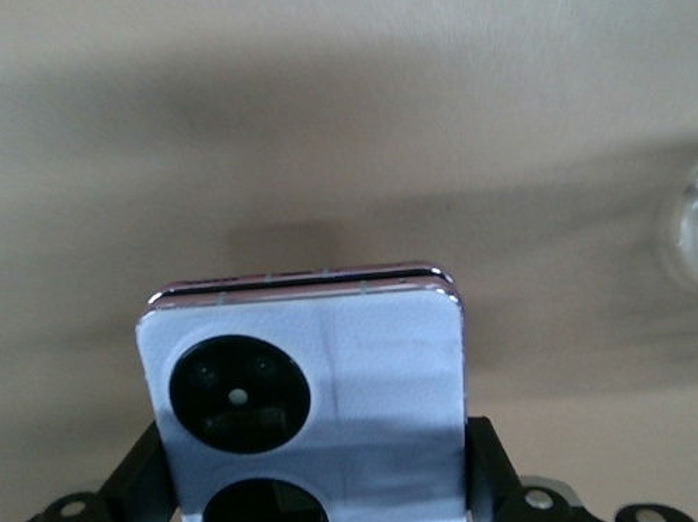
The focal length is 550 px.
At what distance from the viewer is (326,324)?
4.97 inches

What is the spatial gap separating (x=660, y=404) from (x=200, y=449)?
7.48 inches

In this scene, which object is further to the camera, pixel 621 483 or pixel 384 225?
pixel 621 483

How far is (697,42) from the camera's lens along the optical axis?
0.17m

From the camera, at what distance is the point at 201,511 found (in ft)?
0.48

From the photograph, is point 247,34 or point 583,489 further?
point 583,489

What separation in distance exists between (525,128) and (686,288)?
0.09m

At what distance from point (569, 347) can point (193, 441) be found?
15.0 cm

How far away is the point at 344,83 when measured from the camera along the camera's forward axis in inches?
7.15

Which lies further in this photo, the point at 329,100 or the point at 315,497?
the point at 329,100

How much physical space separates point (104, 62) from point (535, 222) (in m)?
0.16

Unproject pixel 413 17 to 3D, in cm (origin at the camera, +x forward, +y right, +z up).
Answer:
(17.3, 2.1, 8.0)

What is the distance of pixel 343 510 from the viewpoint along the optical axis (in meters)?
0.14

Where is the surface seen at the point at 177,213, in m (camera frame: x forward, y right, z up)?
(0.201, -0.063, 0.018)

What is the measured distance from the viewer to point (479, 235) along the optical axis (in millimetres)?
201

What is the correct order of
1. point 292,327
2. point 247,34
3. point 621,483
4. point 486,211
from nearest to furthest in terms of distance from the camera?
point 292,327 → point 247,34 → point 486,211 → point 621,483

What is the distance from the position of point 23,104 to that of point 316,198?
0.11 metres

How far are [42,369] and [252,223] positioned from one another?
4.39 inches

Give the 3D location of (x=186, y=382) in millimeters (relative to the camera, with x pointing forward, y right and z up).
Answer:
(130, -38, -29)

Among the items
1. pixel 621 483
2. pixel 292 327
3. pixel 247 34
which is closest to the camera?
pixel 292 327

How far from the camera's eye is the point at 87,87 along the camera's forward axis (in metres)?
0.18

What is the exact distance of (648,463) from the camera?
238mm

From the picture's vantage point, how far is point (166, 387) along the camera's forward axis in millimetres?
133
